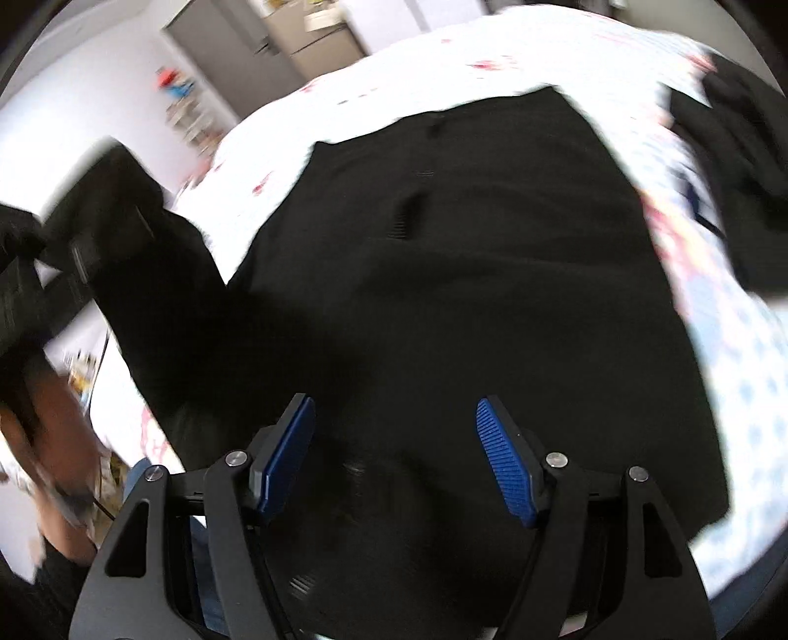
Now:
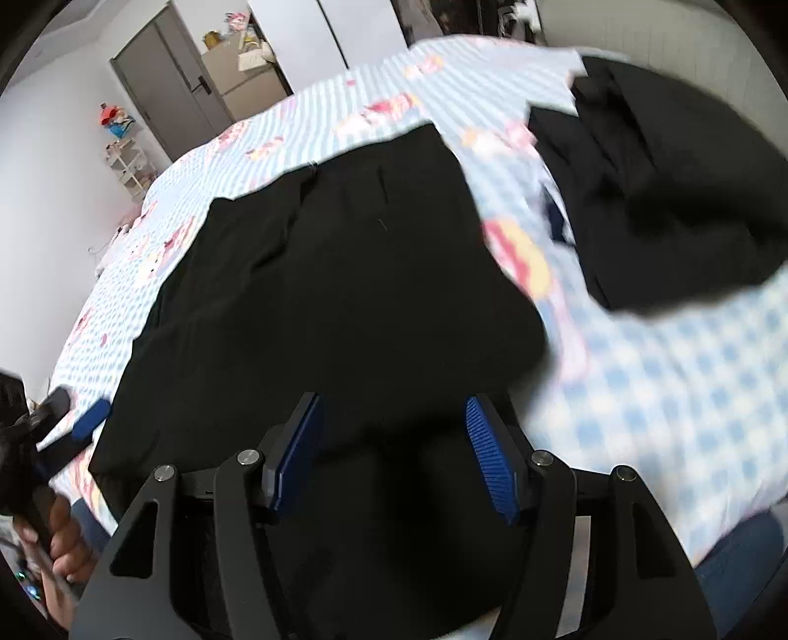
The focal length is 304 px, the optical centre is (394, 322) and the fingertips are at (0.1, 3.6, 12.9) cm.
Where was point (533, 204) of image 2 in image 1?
[672, 182]
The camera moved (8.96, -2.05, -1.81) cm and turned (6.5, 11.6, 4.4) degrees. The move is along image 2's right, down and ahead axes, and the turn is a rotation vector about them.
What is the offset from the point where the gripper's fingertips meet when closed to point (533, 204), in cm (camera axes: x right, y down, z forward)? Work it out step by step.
Same point in image 1: (672, 182)
Lens distortion: too large to triangulate
Estimated depth ≈ 26.5 cm
Right of the camera ≈ 13.9 cm
Down from the camera ≈ -11.8 cm
From the fingertips = (right, down, depth) - fingertips = (13.9, -11.8, 26.5) - (0.1, 3.6, 12.9) = (13.8, -15.4, 13.6) cm
Is that point where the fingertips would close? no
